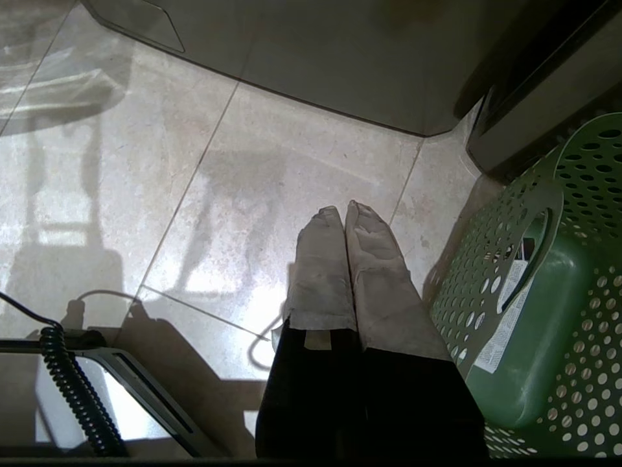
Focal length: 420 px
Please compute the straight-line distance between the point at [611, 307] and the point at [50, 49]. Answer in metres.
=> ~1.035 metres
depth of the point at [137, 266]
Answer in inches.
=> ~27.2 inches
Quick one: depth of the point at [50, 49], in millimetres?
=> ~750 millimetres
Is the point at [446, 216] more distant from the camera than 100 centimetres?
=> no
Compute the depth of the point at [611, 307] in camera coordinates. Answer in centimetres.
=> ~61.1 centimetres
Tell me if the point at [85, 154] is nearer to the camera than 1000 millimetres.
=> yes
